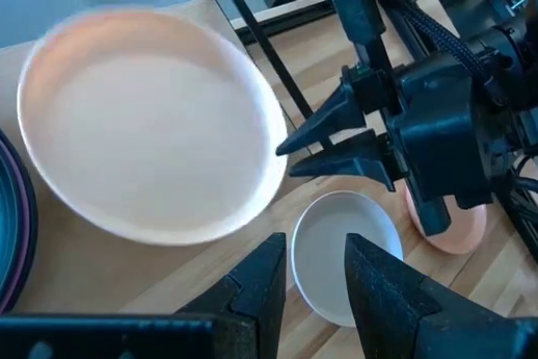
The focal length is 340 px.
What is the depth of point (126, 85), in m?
0.261
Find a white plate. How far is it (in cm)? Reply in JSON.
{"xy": [152, 120], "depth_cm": 26.5}
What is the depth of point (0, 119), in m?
0.221
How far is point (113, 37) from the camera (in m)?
0.253
